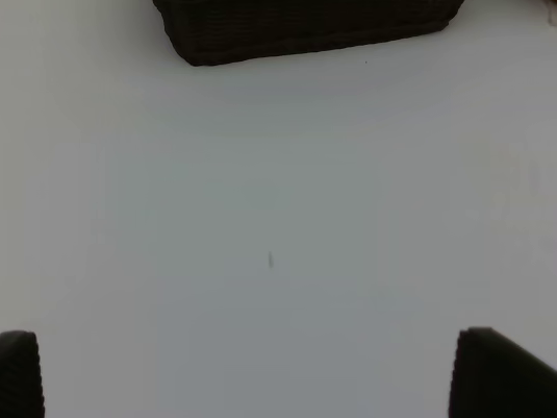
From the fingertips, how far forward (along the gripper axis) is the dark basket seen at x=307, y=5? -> 15.9 in.
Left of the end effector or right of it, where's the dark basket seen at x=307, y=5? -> Right.
